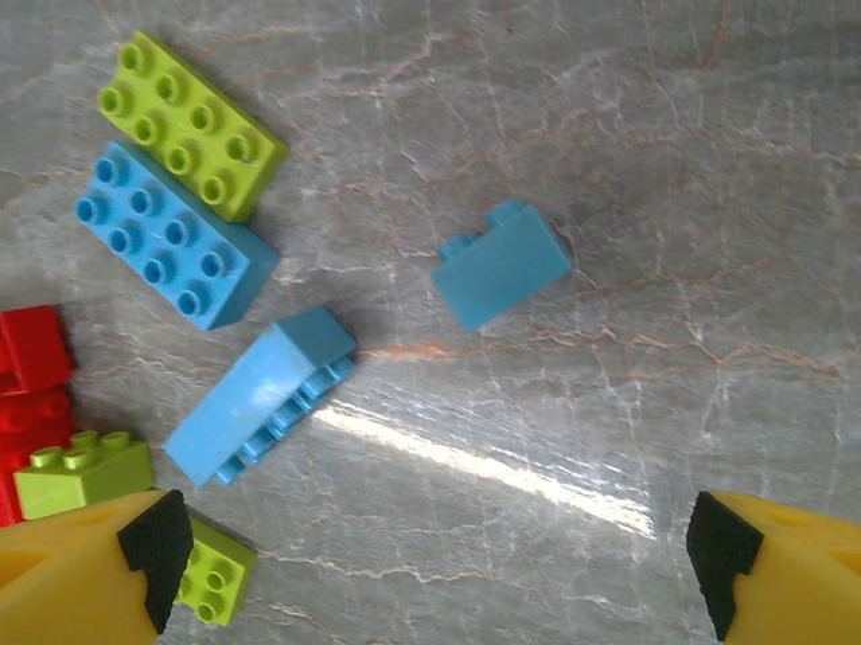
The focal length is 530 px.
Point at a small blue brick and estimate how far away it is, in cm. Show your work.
Position in the image: (501, 265)
Edge pixels: (483, 233), (523, 298)
Size in the image = √((523 - 483)² + (298 - 233)²) = 76 px
Real size ≈ 1.9 cm
Depth = focal length · real size / size in the image = 530 · 1.9 / 76 = 13.2 cm
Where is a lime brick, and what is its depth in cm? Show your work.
Position in the image: (189, 124)
Edge pixels: (116, 66), (263, 190)
Size in the image = √((263 - 116)² + (190 - 66)²) = 192 px
Real size ≈ 6.6 cm
Depth = focal length · real size / size in the image = 530 · 6.6 / 192 = 18.2 cm
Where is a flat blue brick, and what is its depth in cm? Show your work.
Position in the image: (168, 249)
Edge pixels: (90, 181), (253, 300)
Size in the image = √((253 - 90)² + (300 - 181)²) = 202 px
Real size ≈ 6.7 cm
Depth = focal length · real size / size in the image = 530 · 6.7 / 202 = 17.6 cm
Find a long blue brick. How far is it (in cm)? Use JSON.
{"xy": [263, 397], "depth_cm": 15.9}
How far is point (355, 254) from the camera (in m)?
0.177
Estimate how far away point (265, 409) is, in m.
0.159
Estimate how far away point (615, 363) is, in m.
0.161
